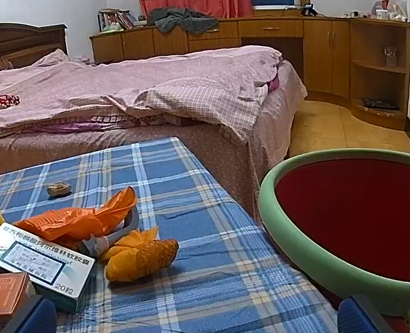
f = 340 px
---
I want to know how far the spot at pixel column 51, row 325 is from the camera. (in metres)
0.096 m
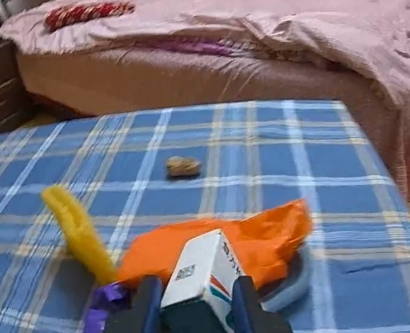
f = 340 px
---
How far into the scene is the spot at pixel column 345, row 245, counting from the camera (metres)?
0.230 m
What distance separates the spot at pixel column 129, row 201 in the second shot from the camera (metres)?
0.299 m
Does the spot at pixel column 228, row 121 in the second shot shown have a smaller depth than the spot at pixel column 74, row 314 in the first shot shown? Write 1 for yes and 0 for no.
0
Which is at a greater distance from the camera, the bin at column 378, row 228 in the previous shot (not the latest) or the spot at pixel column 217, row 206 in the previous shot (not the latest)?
the bin at column 378, row 228 in the previous shot (not the latest)
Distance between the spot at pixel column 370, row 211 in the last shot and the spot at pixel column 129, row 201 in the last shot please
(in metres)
0.208 m
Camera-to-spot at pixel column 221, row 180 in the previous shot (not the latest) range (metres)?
0.966 m
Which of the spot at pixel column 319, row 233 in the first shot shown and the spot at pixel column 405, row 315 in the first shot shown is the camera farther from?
the spot at pixel column 319, row 233 in the first shot shown
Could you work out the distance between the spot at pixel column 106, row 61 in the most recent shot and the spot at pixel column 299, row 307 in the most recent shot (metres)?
1.171 m
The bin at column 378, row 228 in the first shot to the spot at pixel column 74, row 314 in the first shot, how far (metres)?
0.386 m
